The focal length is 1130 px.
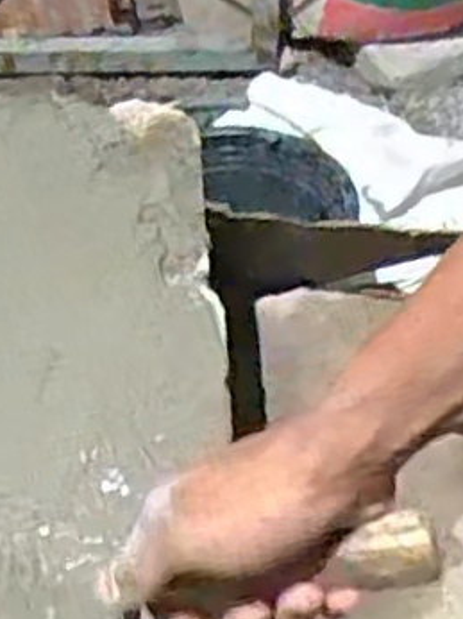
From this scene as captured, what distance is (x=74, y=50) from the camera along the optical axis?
1662mm

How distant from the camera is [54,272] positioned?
73.5 cm

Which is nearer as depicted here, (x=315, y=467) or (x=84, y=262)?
(x=315, y=467)

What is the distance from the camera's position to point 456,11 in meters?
1.55

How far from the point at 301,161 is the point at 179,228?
613mm

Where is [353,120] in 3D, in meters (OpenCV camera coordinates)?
(0.169, -0.262, 1.571)

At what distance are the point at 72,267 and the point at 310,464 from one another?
32.0 cm

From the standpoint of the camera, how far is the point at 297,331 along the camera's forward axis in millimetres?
1010

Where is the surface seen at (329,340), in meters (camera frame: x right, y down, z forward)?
(0.087, 0.027, 1.005)

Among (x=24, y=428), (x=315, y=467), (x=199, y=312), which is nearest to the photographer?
(x=315, y=467)

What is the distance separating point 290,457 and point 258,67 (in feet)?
4.08

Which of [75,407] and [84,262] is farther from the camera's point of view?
[84,262]

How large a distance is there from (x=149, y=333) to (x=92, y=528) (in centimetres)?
14.8

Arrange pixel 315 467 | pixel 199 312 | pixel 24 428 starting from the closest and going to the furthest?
pixel 315 467 → pixel 24 428 → pixel 199 312

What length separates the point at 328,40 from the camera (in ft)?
5.42

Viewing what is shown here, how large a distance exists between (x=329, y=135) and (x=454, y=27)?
0.25m

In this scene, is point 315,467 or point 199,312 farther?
point 199,312

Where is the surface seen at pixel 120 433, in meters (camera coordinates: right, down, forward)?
(-0.063, 0.071, 0.649)

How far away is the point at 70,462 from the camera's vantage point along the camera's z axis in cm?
63.3

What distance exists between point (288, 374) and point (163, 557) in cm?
51.8

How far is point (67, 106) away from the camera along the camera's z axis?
850mm

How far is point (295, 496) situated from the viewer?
0.47 meters

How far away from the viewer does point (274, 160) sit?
4.459 feet
